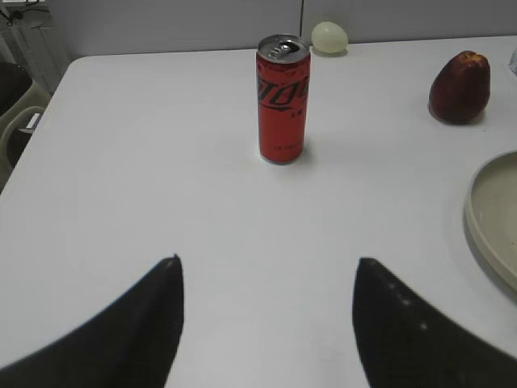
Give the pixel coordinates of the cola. (284, 99)
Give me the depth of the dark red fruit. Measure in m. The dark red fruit lies at roughly 0.483 meters from the camera.
